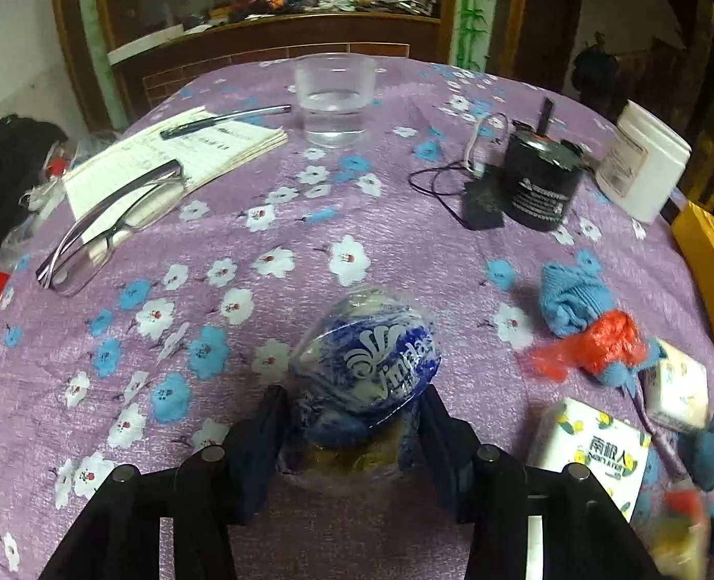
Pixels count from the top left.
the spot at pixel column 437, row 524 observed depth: 9.2 centimeters
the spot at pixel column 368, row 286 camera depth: 15.9 centimeters
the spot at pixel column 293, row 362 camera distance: 11.3 centimeters
